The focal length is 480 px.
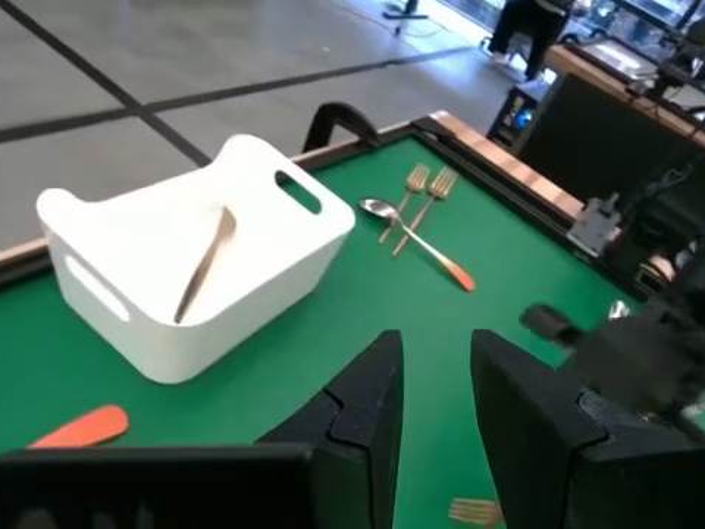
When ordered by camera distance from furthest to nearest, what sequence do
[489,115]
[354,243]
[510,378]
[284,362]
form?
[489,115], [354,243], [284,362], [510,378]

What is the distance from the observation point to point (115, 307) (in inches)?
11.99

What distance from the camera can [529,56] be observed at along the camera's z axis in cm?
414.1

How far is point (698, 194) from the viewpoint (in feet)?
1.726

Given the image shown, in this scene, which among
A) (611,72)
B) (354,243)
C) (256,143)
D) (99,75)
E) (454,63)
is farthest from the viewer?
(454,63)

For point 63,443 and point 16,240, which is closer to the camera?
point 63,443

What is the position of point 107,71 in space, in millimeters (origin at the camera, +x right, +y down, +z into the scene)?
(-1081, -858, 2208)

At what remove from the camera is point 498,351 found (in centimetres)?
9.0

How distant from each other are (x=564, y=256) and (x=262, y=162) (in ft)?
1.447

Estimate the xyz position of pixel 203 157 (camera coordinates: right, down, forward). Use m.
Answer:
(-0.594, -0.428, 1.970)

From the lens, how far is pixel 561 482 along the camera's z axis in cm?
6.1

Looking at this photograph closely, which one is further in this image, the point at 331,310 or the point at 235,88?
the point at 235,88

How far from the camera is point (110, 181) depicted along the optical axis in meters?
1.702

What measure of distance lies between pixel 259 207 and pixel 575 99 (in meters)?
1.639

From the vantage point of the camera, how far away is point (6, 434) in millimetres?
289

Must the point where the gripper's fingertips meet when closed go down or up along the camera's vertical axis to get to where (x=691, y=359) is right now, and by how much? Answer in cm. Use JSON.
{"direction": "down", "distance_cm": 3.1}

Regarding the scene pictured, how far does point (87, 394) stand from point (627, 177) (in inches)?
73.10

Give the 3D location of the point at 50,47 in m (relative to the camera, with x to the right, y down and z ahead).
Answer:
(-1.312, -0.947, 2.192)

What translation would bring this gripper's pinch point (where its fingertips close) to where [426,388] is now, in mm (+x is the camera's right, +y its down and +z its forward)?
(45, 88, 301)

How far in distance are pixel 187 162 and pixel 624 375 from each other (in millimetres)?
1899

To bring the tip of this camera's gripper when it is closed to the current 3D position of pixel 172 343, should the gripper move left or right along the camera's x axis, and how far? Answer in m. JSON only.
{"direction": "left", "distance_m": 0.127}

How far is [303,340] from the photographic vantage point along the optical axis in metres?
0.404

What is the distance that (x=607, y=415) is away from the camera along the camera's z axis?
0.209 feet

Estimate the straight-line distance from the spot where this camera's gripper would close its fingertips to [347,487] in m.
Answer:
0.065

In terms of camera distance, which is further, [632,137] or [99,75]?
[99,75]

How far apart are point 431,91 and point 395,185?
3.011m

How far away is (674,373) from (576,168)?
175.6 cm
